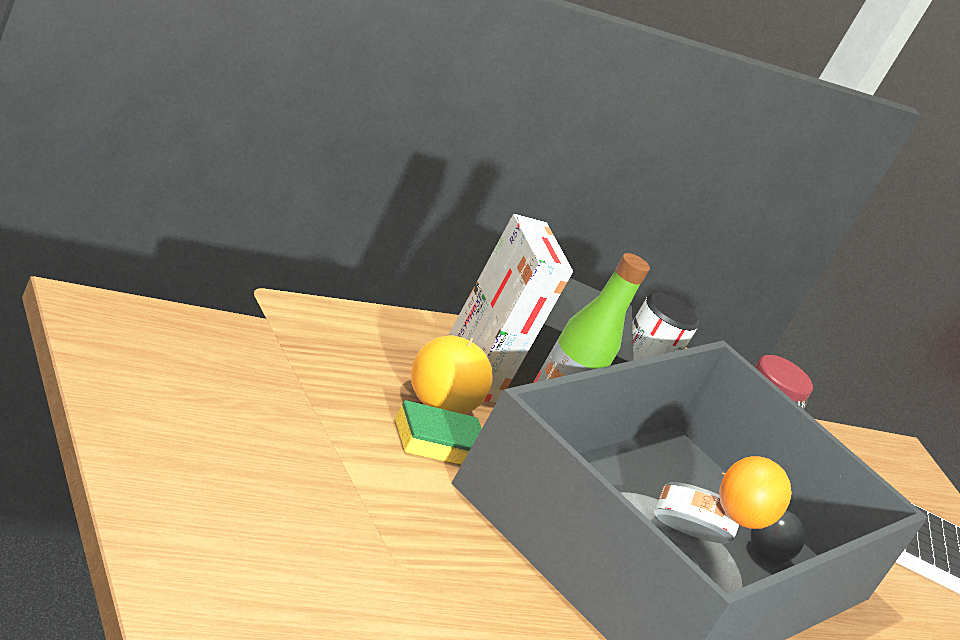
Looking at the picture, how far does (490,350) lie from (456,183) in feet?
1.387

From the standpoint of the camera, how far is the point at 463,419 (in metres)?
1.884

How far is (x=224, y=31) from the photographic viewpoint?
2075 mm

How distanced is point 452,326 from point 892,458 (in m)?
0.612

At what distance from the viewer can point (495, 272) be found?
1969 mm

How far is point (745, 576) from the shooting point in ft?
6.308

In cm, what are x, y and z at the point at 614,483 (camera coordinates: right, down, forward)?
(14.1, 17.2, 195.9)

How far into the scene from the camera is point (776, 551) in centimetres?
193.8

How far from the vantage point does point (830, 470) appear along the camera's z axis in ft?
6.575

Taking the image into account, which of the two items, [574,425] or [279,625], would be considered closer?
[279,625]

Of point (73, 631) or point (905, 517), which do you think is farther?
point (73, 631)

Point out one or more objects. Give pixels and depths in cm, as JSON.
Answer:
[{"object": "can", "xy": [695, 512], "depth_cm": 184.1}, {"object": "sponge", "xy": [436, 432], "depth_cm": 184.1}]

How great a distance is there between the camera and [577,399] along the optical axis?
1882 mm

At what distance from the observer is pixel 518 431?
176.6 centimetres

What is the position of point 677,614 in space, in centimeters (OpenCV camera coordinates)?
(17.8, 26.5, 167.5)

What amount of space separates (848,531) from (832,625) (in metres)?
0.118

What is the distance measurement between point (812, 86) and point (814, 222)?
8.97 inches

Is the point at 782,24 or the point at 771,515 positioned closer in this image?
the point at 771,515
